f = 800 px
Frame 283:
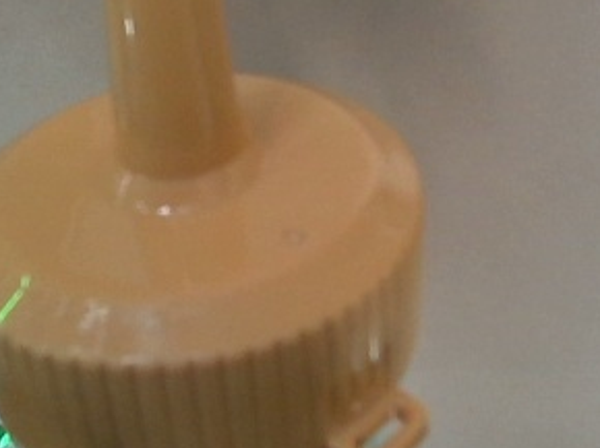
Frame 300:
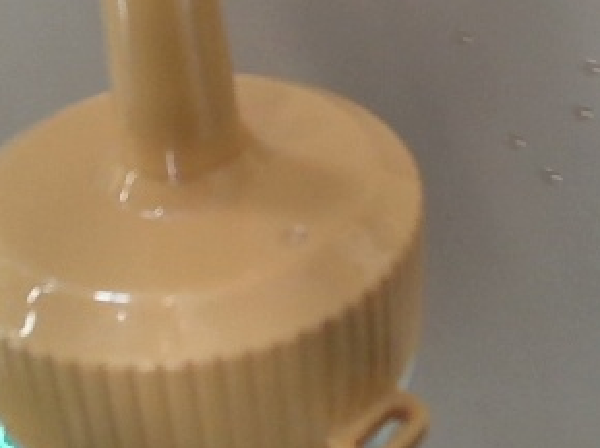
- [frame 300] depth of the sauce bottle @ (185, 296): 0.080 m
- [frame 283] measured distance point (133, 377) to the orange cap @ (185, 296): 0.010 m
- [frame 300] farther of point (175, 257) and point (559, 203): point (559, 203)
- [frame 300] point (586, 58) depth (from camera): 0.413 m
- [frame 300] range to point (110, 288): 0.080 m
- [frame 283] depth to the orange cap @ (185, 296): 0.080 m
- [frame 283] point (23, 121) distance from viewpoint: 0.352 m
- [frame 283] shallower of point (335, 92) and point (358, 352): point (358, 352)
